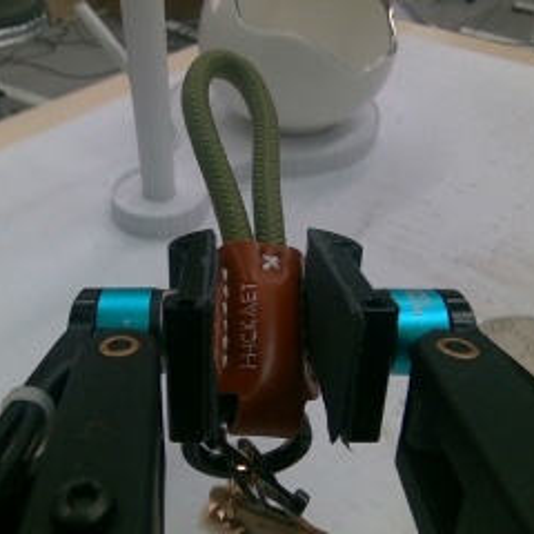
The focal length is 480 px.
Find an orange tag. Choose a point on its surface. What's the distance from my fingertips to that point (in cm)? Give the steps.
Where the fingertips would meet: at (259, 299), depth: about 11.4 cm
Orange tag: at (265, 374), depth: about 9.5 cm
Forward = object depth - fingertip depth = 9.5 - 11.4 = -1.9 cm
Right of the fingertips: about 0.0 cm
Down from the fingertips: about 1.4 cm
Straight-line distance = sqrt(forward^2 + right^2 + down^2) = sqrt((-1.9)^2 + 0.0^2 + 1.4^2) = 2.4 cm
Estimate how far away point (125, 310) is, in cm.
8.9
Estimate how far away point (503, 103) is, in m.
0.434
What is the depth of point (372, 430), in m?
0.083
